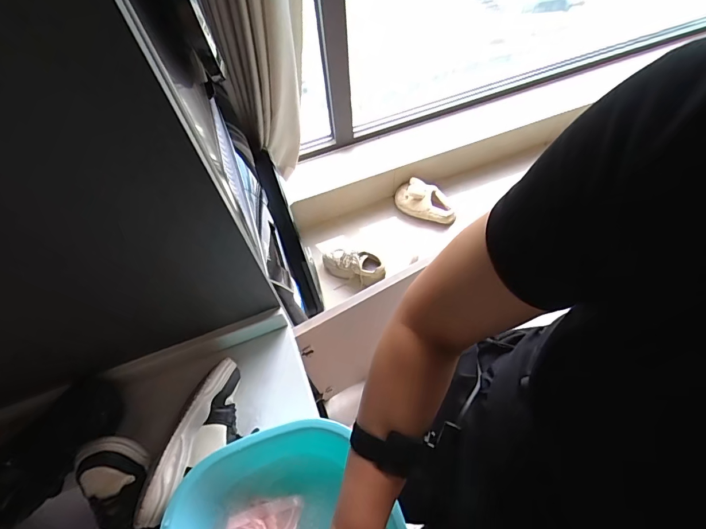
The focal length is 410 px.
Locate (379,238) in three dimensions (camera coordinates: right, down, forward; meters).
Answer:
(0.121, -0.118, 1.895)

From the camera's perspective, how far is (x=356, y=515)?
37.1 cm

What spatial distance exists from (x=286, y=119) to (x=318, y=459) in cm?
91.6

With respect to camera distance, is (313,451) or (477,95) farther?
(477,95)

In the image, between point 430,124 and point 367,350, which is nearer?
point 367,350

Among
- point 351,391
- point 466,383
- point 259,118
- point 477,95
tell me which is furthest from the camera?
point 477,95

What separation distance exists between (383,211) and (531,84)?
88.1 cm

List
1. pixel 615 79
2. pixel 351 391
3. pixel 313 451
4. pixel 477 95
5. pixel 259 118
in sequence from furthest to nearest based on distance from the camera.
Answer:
pixel 615 79, pixel 477 95, pixel 351 391, pixel 259 118, pixel 313 451

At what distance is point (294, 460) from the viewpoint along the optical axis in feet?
1.832

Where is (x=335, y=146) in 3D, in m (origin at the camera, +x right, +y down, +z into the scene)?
(-0.072, -0.489, 1.688)

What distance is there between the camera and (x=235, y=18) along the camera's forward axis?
2.669 ft

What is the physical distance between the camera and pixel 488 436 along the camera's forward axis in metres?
0.425

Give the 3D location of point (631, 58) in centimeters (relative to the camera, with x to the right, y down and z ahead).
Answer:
(140.7, -103.9, 206.4)

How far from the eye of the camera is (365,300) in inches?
29.81

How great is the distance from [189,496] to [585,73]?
2.213 m

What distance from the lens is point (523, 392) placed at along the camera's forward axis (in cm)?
41.4

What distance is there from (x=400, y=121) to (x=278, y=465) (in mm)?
1538

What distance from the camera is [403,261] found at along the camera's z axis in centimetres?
189.1

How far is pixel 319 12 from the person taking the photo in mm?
1153

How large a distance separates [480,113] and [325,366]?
1329 millimetres

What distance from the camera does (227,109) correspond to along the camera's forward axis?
101.0 cm

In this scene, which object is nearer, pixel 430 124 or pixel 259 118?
pixel 259 118

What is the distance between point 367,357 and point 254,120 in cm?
88.1
